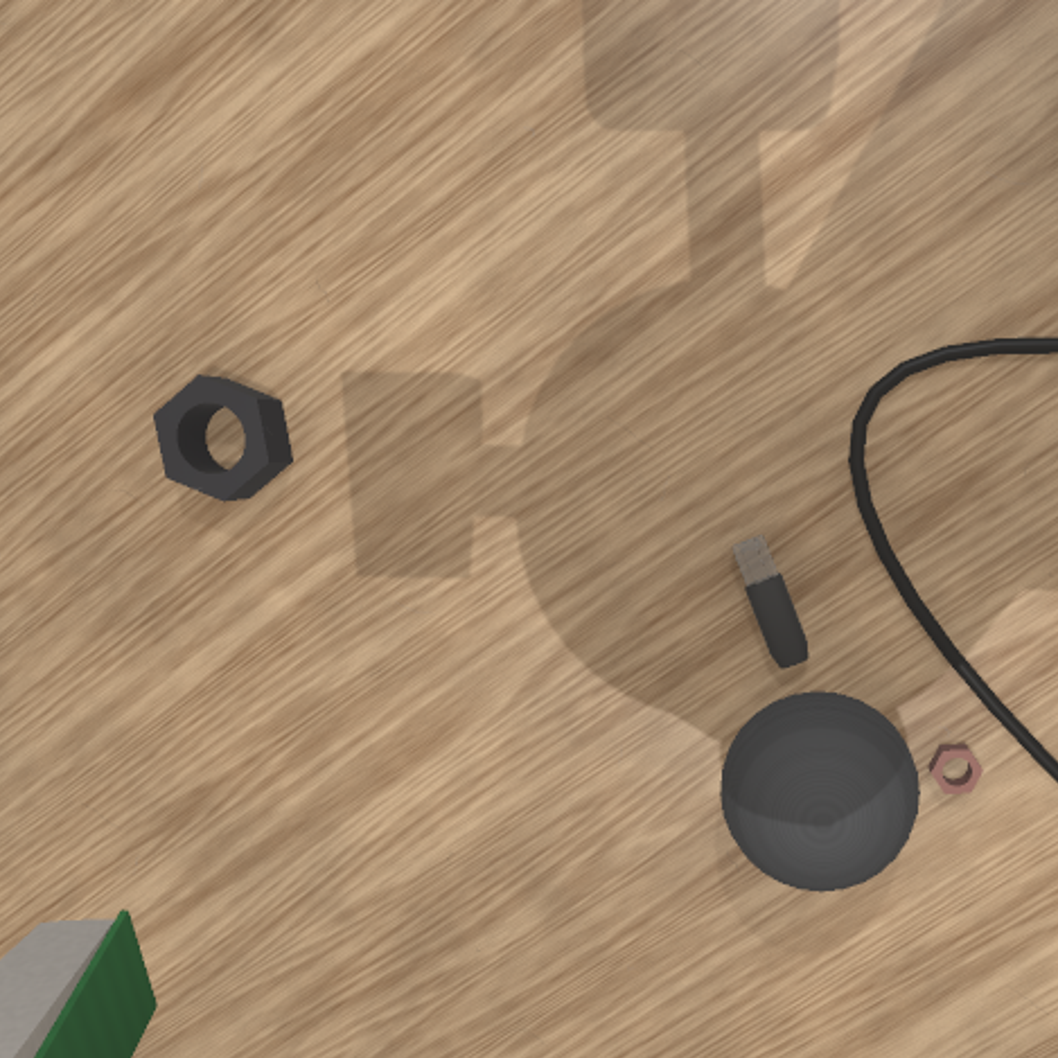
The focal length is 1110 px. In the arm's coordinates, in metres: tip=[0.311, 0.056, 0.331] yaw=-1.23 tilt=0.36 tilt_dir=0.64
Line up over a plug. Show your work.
Plug: pixel (772, 603)
Spot straight below the gripper: (744, 583)
Offset right in the picture: about 0.011 m
Offset up in the picture: about -0.005 m
Picture right, in the arm's axes = (cos(yaw), sin(yaw)) = (cos(-1.23), sin(-1.23)) = (0.334, -0.942)
Picture up, in the arm's axes = (-sin(yaw), cos(yaw)) = (0.942, 0.334)
Move = offset right * picture right + offset up * picture up = 0.011 * (0.334, -0.942) + (-0.005) * (0.942, 0.334) = (-0.001, -0.012) m
New position = tip + move = (0.311, 0.056) + (-0.001, -0.012) = (0.310, 0.044) m
Length of the move = sqrt((-0.001)^2 + (-0.012)^2) = 0.012 m
Lined up before moving (within 0.02 m)? 0.012 < 0.02, so yes
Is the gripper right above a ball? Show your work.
Ball: pixel (820, 790)
Spot straight below the gripper: (744, 583)
Offset right in the picture: about 0.026 m
Offset up in the picture: about -0.056 m
Picture right, in the arm's axes = (cos(yaw), sin(yaw)) = (cos(-1.23), sin(-1.23)) = (0.334, -0.942)
Picture up, in the arm's axes = (-sin(yaw), cos(yaw)) = (0.942, 0.334)
Move = offset right * picture right + offset up * picture up = 0.026 * (0.334, -0.942) + (-0.056) * (0.942, 0.334) = (-0.044, -0.043) m
New position = tip + move = (0.311, 0.056) + (-0.044, -0.043) = (0.267, 0.013) m
Length of the move = sqrt((-0.044)^2 + (-0.043)^2) = 0.062 m
Lined up (within 0.02 m)? 0.062 >= 0.02, so no
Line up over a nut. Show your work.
Nut: pixel (955, 783)
Spot straight below the gripper: (744, 583)
Offset right in the picture: about 0.076 m
Offset up in the picture: about -0.072 m
Picture right, in the arm's axes = (cos(yaw), sin(yaw)) = (cos(-1.23), sin(-1.23)) = (0.334, -0.942)
Picture up, in the arm's axes = (-sin(yaw), cos(yaw)) = (0.942, 0.334)
Move = offset right * picture right + offset up * picture up = 0.076 * (0.334, -0.942) + (-0.072) * (0.942, 0.334) = (-0.042, -0.096) m
New position = tip + move = (0.311, 0.056) + (-0.042, -0.096) = (0.269, -0.040) m
Length of the move = sqrt((-0.042)^2 + (-0.096)^2) = 0.105 m
Lined up before moving (within 0.02 m)? 0.105 >= 0.02, so no
